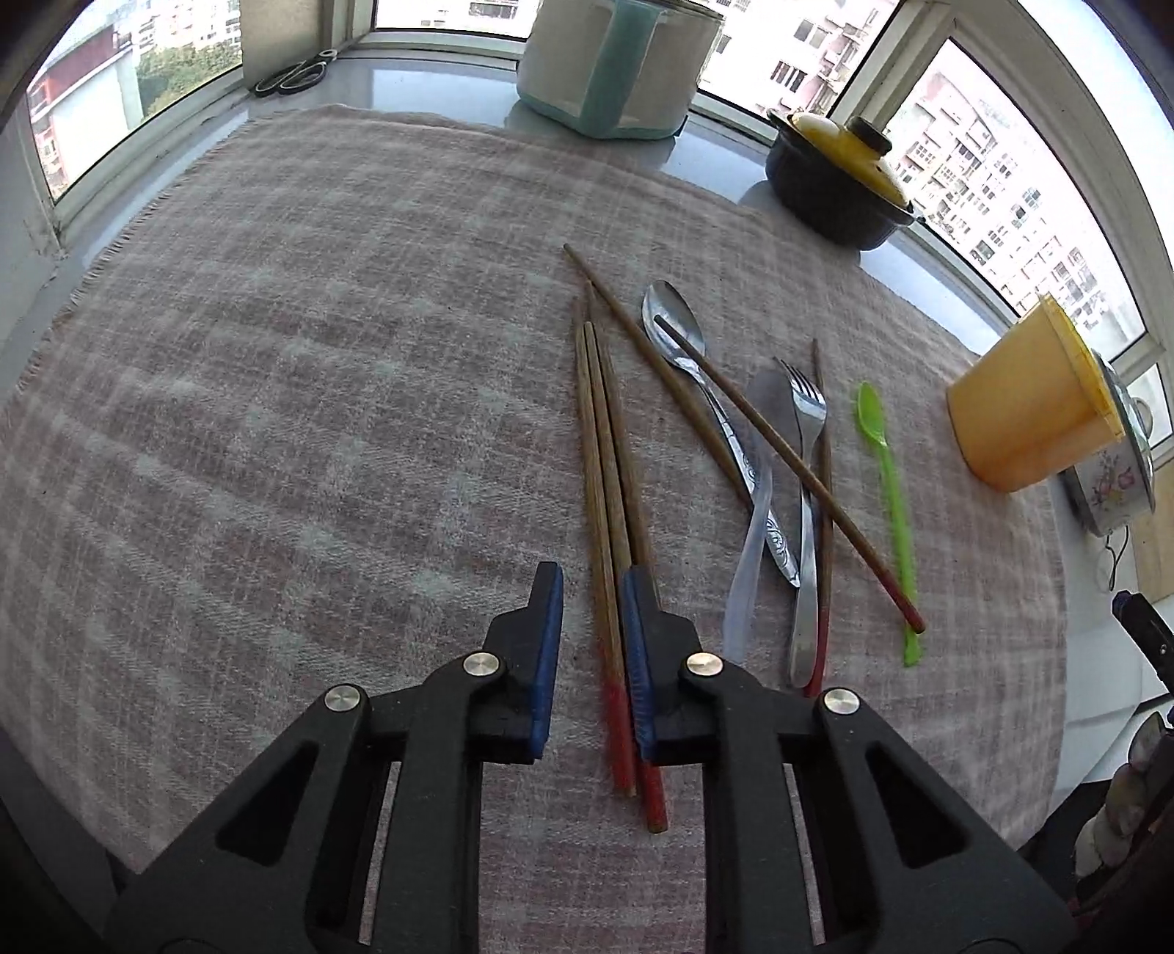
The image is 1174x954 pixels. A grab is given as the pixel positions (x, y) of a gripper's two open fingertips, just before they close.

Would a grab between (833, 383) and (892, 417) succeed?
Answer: Yes

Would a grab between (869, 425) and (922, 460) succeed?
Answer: No

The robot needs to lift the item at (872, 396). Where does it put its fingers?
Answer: [[842, 405], [888, 426]]

